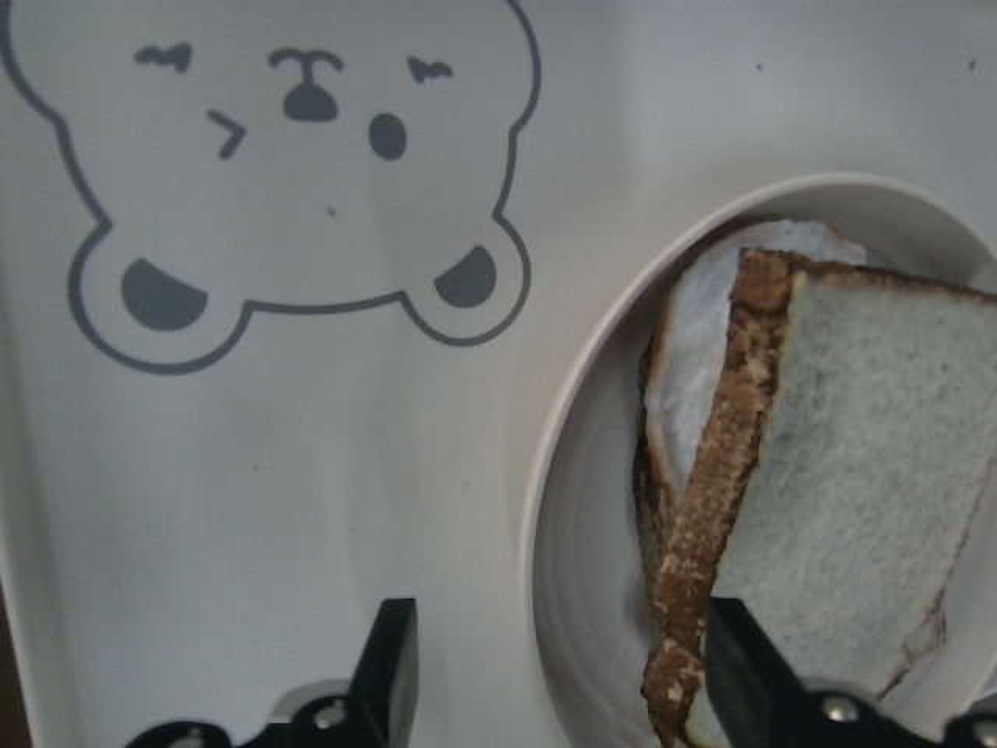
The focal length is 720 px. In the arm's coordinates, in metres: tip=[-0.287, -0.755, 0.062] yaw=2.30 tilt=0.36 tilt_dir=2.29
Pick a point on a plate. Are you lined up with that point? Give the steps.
Plate: at (586, 608)
Where the gripper would land: (486, 561)
Offset right in the picture ≈ 0.032 m
Offset up in the picture ≈ -0.021 m
Picture right, in the arm's axes = (cos(yaw), sin(yaw)) = (cos(2.30), sin(2.30)) = (-0.666, 0.746)
Picture up, in the arm's axes = (-sin(yaw), cos(yaw)) = (-0.746, -0.666)
Move = offset right * picture right + offset up * picture up = 0.032 * (-0.666, 0.746) + (-0.021) * (-0.746, -0.666) = (-0.006, 0.038) m
New position = tip + move = (-0.287, -0.755) + (-0.006, 0.038) = (-0.293, -0.717) m
Length of the move = sqrt((-0.006)^2 + 0.038^2) = 0.038 m
Lined up (within 0.02 m)? 0.038 >= 0.02, so no
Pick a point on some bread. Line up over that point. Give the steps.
Bread: at (846, 451)
Where the gripper would land: (486, 561)
Offset right in the picture ≈ 0.082 m
Offset up in the picture ≈ 0.033 m
Picture right, in the arm's axes = (cos(yaw), sin(yaw)) = (cos(2.30), sin(2.30)) = (-0.666, 0.746)
Picture up, in the arm's axes = (-sin(yaw), cos(yaw)) = (-0.746, -0.666)
Move = offset right * picture right + offset up * picture up = 0.082 * (-0.666, 0.746) + 0.033 * (-0.746, -0.666) = (-0.079, 0.039) m
New position = tip + move = (-0.287, -0.755) + (-0.079, 0.039) = (-0.366, -0.716) m
Length of the move = sqrt((-0.079)^2 + 0.039^2) = 0.088 m
Lined up before moving (within 0.02 m)? 0.088 >= 0.02, so no
